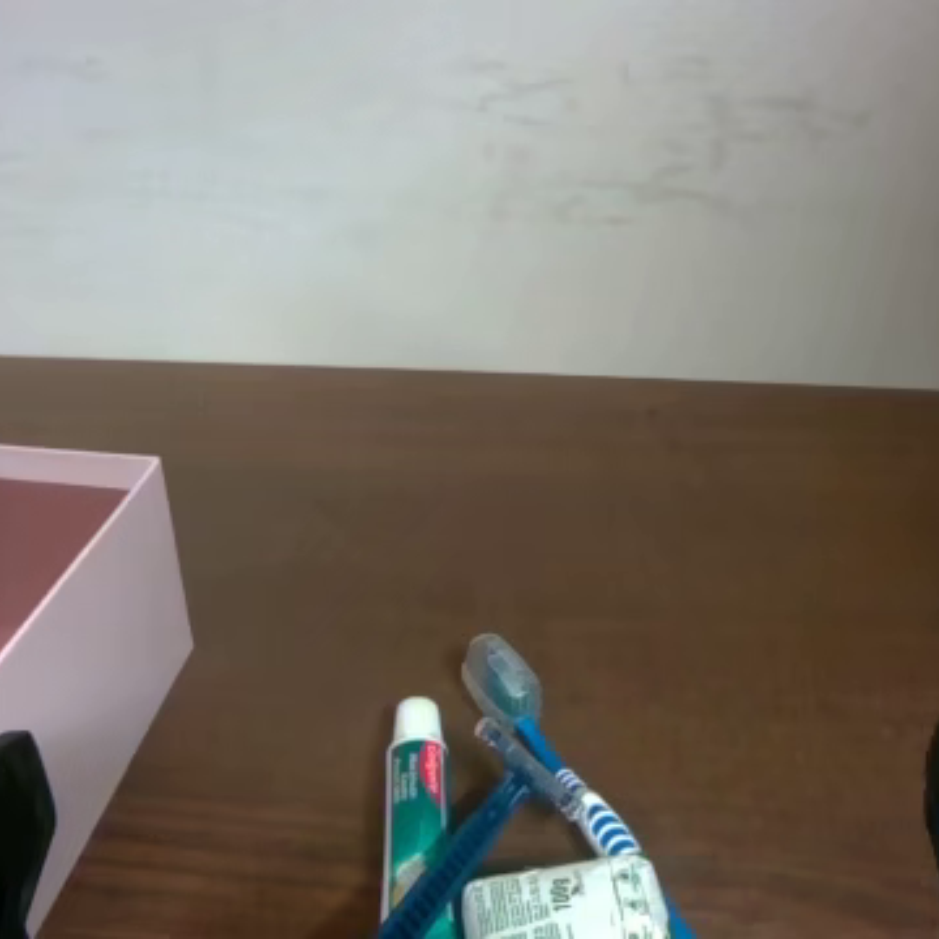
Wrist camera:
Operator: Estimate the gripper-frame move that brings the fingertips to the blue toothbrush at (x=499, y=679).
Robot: 0.016 metres right, 0.135 metres down, 0.187 metres forward
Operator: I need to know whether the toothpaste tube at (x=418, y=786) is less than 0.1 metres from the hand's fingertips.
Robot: No
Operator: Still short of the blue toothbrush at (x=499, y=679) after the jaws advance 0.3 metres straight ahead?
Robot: No
